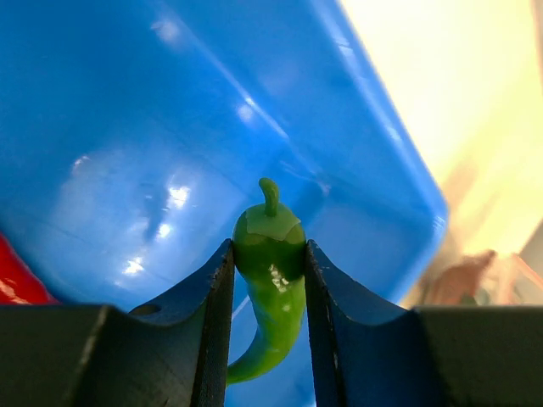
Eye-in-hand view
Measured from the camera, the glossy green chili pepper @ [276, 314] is 0.147 meters away.
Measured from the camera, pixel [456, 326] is 0.033 meters away.
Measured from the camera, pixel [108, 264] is 0.273 meters away.
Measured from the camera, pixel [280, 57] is 0.222 meters away.
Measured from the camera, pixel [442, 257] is 0.591 meters away.
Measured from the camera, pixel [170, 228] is 0.292 meters away.
